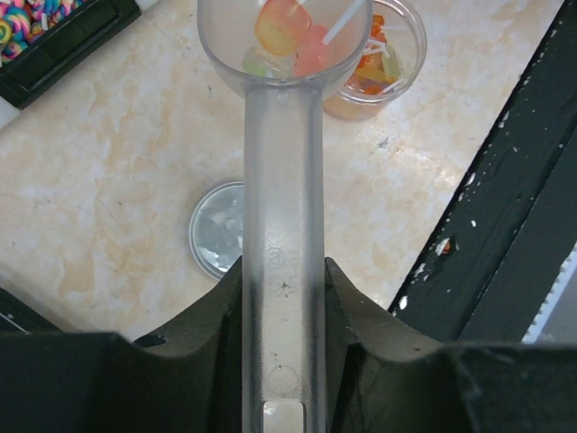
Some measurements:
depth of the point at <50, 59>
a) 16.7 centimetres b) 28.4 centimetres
b) 28.4 centimetres
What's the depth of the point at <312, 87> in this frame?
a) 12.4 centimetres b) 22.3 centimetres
a) 12.4 centimetres
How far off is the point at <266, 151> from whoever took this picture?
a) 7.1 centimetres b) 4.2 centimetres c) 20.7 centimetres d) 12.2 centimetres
d) 12.2 centimetres
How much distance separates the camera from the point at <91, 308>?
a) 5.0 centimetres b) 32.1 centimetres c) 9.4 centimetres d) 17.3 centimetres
b) 32.1 centimetres
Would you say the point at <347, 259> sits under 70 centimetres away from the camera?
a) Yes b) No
a) Yes
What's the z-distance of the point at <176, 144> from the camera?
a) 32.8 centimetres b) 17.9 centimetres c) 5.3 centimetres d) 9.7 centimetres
a) 32.8 centimetres
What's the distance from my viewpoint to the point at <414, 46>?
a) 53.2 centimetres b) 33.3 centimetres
b) 33.3 centimetres
